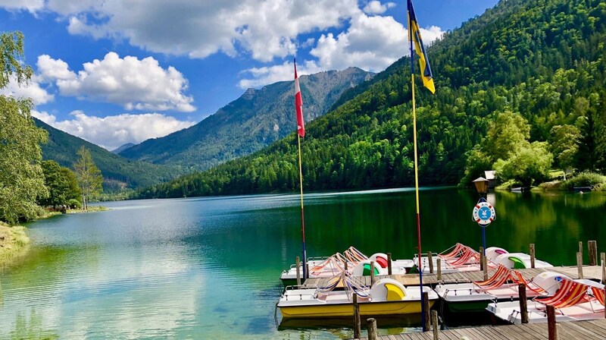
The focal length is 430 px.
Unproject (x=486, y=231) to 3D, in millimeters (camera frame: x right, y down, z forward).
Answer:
(16399, 5511, 38406)

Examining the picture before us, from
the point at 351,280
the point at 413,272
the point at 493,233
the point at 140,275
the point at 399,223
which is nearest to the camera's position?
the point at 351,280

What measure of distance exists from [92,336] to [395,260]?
18023 mm

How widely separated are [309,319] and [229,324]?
3.65 m

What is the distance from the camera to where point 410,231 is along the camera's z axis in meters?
42.2

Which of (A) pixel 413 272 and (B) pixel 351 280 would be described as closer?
(B) pixel 351 280

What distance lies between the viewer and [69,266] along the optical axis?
36188 millimetres

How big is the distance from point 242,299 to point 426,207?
4503 centimetres

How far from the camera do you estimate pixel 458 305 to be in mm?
17891

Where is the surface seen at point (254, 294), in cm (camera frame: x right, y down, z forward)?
(-274, 694, 2411)

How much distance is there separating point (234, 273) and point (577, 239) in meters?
24.7

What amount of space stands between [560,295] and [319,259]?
18046mm

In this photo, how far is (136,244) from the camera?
1907 inches

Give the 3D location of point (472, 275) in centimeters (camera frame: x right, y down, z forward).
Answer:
(848, 529, 2155)

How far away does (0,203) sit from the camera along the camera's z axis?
3525 cm

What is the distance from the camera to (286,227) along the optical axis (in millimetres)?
53812

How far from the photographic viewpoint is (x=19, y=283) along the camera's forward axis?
29188 millimetres

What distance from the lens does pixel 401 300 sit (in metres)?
17.9

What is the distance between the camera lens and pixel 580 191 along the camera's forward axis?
2544 inches

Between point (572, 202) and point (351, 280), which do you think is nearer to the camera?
point (351, 280)

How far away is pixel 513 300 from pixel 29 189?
3683 cm

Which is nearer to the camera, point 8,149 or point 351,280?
point 351,280

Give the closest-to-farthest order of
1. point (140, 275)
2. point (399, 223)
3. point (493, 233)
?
point (140, 275) < point (493, 233) < point (399, 223)
